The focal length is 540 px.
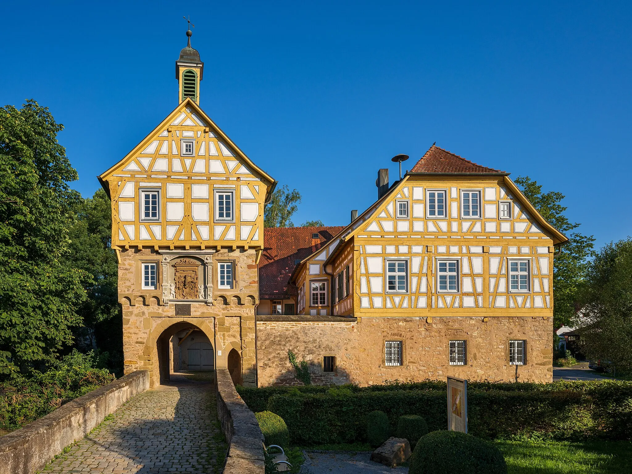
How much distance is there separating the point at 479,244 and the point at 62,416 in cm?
1644

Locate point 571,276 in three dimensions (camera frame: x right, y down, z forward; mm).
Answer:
(15266, 2334, 32250)

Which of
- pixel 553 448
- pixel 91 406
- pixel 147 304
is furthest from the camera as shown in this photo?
pixel 147 304

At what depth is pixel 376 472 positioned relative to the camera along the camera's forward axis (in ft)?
39.7

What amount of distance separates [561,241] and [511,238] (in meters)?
2.13

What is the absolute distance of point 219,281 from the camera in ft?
68.6

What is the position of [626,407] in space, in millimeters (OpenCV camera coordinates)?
(8484, 4653, 14750)

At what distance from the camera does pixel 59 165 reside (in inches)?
873

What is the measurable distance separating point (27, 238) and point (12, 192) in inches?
72.9

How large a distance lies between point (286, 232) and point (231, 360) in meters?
13.2

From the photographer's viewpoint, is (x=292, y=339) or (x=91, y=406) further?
(x=292, y=339)

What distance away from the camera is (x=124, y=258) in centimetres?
2041

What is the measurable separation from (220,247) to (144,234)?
9.39ft

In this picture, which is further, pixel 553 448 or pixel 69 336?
pixel 69 336

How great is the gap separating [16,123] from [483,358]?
19914 mm

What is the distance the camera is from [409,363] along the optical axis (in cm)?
2080

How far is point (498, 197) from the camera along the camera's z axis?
2180 cm

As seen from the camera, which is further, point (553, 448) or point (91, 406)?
point (553, 448)

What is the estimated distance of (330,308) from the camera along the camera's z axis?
27.4 m

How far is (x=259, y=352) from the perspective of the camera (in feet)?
68.0

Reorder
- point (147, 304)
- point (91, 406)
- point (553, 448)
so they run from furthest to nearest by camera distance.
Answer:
point (147, 304) > point (553, 448) > point (91, 406)

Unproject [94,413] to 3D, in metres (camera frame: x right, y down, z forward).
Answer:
(-4.76, 3.80, 11.59)

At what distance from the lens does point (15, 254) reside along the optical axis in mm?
20547
